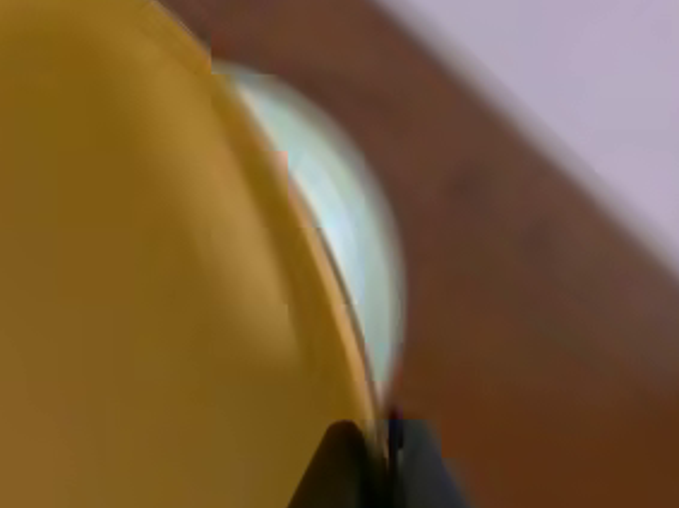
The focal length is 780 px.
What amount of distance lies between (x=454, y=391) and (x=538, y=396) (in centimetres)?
8.0

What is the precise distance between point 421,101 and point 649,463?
312 millimetres

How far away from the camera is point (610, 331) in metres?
0.559

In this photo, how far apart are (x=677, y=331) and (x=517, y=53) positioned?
0.280 meters

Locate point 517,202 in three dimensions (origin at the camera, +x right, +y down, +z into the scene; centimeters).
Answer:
(11.9, -3.5, 51.5)

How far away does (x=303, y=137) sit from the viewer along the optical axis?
0.357 metres

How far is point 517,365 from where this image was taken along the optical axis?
482mm

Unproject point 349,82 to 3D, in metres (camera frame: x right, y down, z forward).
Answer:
(0.006, -0.096, 0.429)

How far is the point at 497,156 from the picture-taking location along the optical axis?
51.1cm

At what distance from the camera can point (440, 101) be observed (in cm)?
48.1

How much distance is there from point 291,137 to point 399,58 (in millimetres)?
142

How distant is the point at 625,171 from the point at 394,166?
244 millimetres

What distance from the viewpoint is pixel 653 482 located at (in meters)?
0.559

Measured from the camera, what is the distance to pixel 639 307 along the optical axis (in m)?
0.596

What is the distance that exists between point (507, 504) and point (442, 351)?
96 mm

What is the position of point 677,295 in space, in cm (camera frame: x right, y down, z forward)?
(28.1, 3.4, 64.3)

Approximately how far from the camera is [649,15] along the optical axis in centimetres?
45.0

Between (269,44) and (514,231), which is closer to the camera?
(269,44)

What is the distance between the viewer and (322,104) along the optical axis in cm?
41.3
